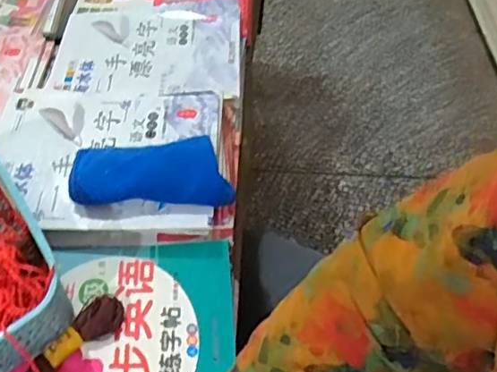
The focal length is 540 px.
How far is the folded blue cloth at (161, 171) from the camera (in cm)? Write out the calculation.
Edges: (68, 186), (233, 187)
Real size: about 17.0 cm
Size in the image = sqrt((233 - 68)^2 + (187 - 186)^2) = 165 px
Depth = focal length * real size / size in the image = 540 * 17.0 / 165 = 55.6 cm
